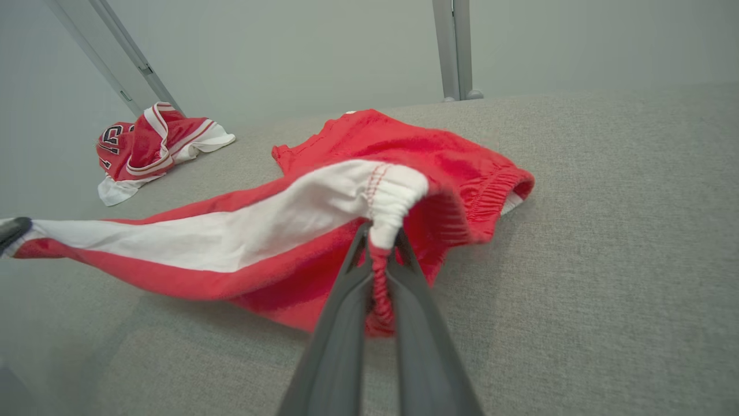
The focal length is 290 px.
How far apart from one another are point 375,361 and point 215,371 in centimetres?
11.4

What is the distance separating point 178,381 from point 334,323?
20.6cm

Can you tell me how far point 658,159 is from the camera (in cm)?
20.8

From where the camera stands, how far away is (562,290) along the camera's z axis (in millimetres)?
157

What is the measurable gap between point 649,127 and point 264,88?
0.85 m

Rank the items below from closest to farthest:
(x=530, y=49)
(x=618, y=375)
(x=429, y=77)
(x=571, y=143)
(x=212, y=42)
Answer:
1. (x=618, y=375)
2. (x=571, y=143)
3. (x=530, y=49)
4. (x=429, y=77)
5. (x=212, y=42)

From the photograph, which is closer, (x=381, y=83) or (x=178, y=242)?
(x=178, y=242)

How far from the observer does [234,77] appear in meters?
0.83

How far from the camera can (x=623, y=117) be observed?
259mm

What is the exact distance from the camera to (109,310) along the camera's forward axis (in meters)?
0.26

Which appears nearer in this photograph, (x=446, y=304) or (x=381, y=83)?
(x=446, y=304)

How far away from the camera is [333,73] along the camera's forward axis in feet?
2.38

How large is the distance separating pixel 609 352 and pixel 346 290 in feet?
0.47

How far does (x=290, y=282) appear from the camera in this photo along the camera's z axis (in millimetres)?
139

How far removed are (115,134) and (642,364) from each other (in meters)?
0.67

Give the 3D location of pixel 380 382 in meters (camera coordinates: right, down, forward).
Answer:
(0.005, 0.095, 0.152)

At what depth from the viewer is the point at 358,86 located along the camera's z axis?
72.7 cm

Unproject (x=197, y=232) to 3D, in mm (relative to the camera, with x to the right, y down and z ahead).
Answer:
(-100, 15, 162)

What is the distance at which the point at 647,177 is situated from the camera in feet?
0.65

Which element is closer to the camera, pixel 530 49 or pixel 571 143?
pixel 571 143

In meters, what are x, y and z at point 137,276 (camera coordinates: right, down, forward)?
(-0.134, 0.040, 0.157)

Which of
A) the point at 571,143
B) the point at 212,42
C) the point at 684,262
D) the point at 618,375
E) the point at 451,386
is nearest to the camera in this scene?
the point at 451,386

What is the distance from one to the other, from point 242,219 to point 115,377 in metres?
0.19
